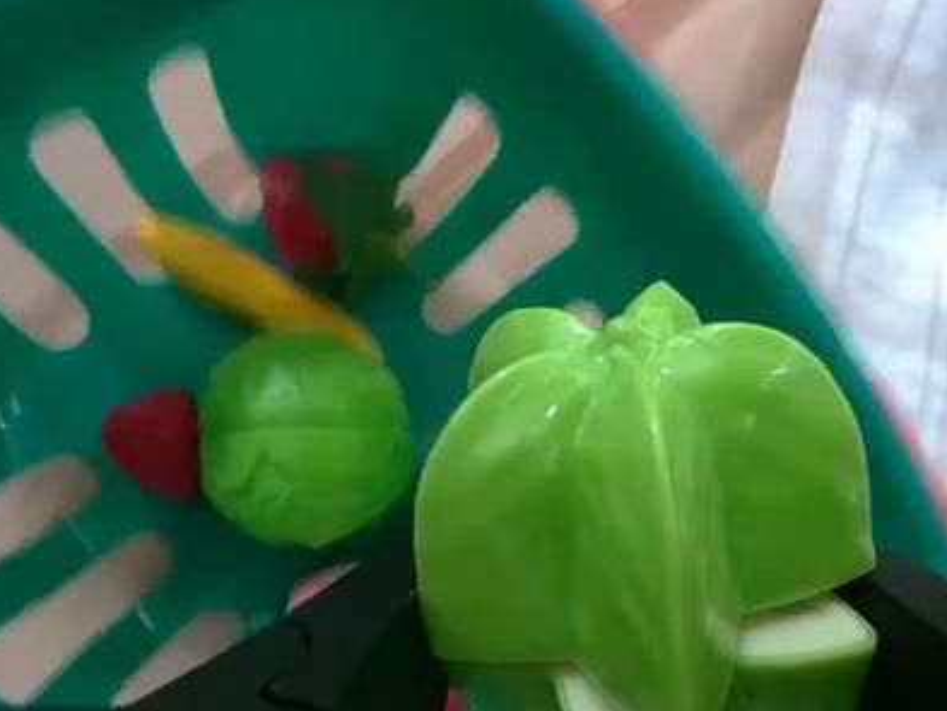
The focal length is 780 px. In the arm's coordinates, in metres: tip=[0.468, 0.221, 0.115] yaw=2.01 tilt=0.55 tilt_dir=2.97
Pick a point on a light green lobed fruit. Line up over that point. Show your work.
Light green lobed fruit: at (634, 536)
Where the gripper would land: (641, 558)
Gap right in the picture ≈ -0.015 m
Gap up in the picture ≈ 0.005 m
Picture right, in the arm's axes = (cos(yaw), sin(yaw)) = (cos(2.01), sin(2.01)) = (-0.425, 0.905)
Picture up, in the arm's axes = (-sin(yaw), cos(yaw)) = (-0.905, -0.425)
Move = gap right × picture right + gap up × picture up = -0.015 × (-0.425, 0.905) + 0.005 × (-0.905, -0.425) = (0.002, -0.016) m
Target = tip + move = (0.468, 0.221) + (0.002, -0.016) = (0.470, 0.205) m
Distance to move = √(0.002² + (-0.016)²) = 0.016 m
Lined up before the move (within 0.02 m)? 0.016 < 0.02, so yes
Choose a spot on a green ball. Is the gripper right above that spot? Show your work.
Green ball: at (307, 439)
Where the gripper would land: (641, 558)
Gap right in the picture ≈ -0.044 m
Gap up in the picture ≈ 0.022 m
Picture right, in the arm's axes = (cos(yaw), sin(yaw)) = (cos(2.01), sin(2.01)) = (-0.425, 0.905)
Picture up, in the arm's axes = (-sin(yaw), cos(yaw)) = (-0.905, -0.425)
Move = gap right × picture right + gap up × picture up = -0.044 × (-0.425, 0.905) + 0.022 × (-0.905, -0.425) = (-0.001, -0.049) m
Target = tip + move = (0.468, 0.221) + (-0.001, -0.049) = (0.467, 0.172) m
Distance to move = √((-0.001)² + (-0.049)²) = 0.049 m
Lined up (within 0.02 m)? 0.049 ≥ 0.02, so no
